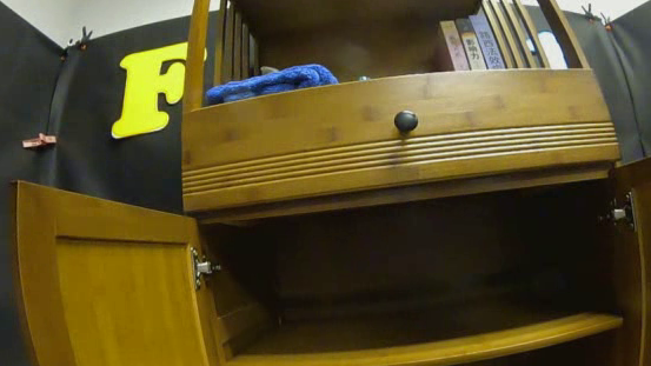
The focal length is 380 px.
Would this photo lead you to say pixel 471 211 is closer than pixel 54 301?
No

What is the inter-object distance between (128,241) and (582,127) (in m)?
0.527

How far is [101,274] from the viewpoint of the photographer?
0.824ft

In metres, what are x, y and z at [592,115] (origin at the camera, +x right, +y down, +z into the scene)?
(0.342, -0.108, 0.393)

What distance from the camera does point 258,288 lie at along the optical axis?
69.0cm

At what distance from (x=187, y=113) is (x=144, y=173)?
53.8 cm

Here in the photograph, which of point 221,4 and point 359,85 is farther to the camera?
point 221,4

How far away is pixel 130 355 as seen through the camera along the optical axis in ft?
0.833

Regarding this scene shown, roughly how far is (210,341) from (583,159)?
21.30 inches

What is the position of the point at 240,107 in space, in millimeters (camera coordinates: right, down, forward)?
(-111, -113, 476)

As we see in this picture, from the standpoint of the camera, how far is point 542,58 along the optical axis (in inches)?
22.39

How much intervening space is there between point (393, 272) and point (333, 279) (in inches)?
5.29

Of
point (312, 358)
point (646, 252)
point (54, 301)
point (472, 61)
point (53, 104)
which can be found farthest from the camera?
point (53, 104)

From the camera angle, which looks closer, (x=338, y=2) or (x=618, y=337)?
(x=618, y=337)

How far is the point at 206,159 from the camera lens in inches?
18.49

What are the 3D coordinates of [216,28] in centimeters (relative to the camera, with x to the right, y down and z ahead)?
(-22.5, -35.9, 68.8)

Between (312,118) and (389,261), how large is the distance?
1.559 feet

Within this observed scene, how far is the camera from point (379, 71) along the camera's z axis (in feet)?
2.869

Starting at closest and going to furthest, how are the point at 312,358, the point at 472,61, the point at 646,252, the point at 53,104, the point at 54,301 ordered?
the point at 54,301 < the point at 646,252 < the point at 312,358 < the point at 472,61 < the point at 53,104

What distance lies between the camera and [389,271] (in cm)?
79.5

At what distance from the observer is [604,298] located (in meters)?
0.399

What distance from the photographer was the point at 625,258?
0.352 m

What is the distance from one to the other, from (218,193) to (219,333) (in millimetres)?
223
